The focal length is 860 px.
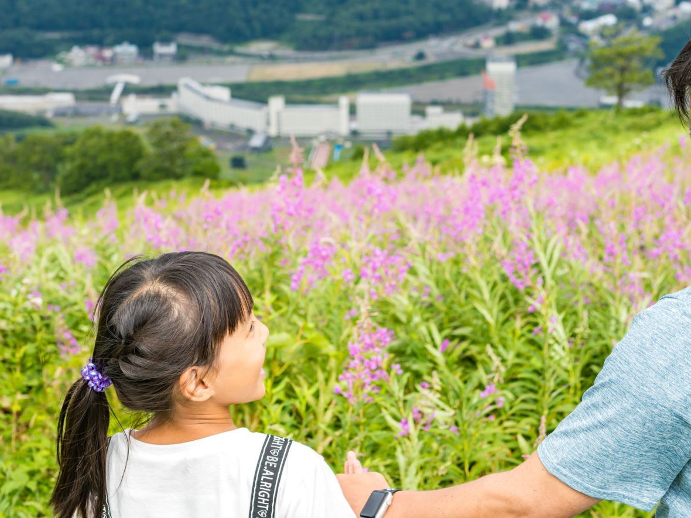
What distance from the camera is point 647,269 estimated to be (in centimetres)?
491

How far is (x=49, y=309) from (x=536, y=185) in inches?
119

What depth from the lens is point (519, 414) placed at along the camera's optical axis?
4.09 m

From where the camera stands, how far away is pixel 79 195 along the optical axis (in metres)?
66.0

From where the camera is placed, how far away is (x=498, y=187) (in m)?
5.24

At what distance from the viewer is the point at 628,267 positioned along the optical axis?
14.9ft

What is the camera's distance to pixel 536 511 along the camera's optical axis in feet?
5.23

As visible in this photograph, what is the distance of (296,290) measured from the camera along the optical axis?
4.50 metres

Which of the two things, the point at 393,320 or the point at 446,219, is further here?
the point at 446,219

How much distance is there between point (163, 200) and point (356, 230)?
321 cm

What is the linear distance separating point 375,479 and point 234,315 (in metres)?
0.53

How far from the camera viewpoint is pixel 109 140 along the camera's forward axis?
72.9 meters

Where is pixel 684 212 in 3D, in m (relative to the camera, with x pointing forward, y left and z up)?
(5.41, -2.17, 0.30)

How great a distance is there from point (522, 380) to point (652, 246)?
1.45 m

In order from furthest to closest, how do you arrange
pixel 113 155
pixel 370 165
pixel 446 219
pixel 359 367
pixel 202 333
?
pixel 113 155
pixel 370 165
pixel 446 219
pixel 359 367
pixel 202 333

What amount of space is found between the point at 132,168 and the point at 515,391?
2759 inches

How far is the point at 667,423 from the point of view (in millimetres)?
1408

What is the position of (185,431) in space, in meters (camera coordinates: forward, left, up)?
(1.90, 0.35, -0.38)

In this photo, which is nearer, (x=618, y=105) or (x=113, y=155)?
(x=618, y=105)

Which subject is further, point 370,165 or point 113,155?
point 113,155

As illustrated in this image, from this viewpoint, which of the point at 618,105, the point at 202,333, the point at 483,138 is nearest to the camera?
the point at 202,333

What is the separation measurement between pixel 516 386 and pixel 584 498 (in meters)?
2.54

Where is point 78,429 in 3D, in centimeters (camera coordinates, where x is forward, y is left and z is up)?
(196, 61, -39)
